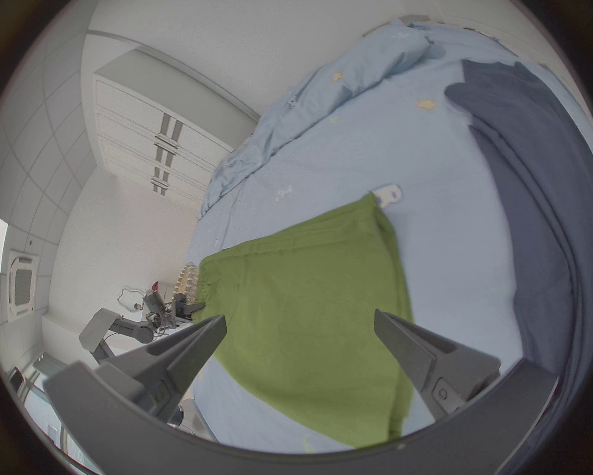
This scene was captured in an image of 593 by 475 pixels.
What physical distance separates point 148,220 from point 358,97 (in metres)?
3.406

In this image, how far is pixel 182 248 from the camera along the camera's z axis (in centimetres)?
287.2

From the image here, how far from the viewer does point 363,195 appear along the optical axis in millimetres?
210

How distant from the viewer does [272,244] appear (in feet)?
0.992

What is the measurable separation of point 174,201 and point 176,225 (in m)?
0.866

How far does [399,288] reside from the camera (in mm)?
138

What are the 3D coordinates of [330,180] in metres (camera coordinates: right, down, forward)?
(0.062, -0.102, 0.269)

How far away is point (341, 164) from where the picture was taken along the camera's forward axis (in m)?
0.265

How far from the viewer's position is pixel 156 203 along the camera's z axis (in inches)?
80.82

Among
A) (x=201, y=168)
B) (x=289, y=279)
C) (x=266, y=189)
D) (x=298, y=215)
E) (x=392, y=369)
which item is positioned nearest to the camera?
(x=392, y=369)

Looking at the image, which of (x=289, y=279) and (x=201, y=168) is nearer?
(x=289, y=279)

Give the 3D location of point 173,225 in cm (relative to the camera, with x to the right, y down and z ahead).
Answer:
(-240.6, -24.1, 267.2)

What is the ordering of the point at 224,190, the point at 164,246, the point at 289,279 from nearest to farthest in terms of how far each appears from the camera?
the point at 289,279 < the point at 224,190 < the point at 164,246

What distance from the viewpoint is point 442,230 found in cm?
12.7

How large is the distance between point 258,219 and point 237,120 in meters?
1.359

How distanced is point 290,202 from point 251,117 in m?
1.546

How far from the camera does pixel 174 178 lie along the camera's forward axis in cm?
153.9

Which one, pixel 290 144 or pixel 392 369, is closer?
pixel 392 369

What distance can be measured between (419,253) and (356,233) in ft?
0.254

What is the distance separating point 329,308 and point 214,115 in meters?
1.577

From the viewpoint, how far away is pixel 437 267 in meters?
0.121

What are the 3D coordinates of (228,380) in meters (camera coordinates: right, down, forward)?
(-0.150, 0.316, 0.267)

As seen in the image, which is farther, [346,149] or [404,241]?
[346,149]
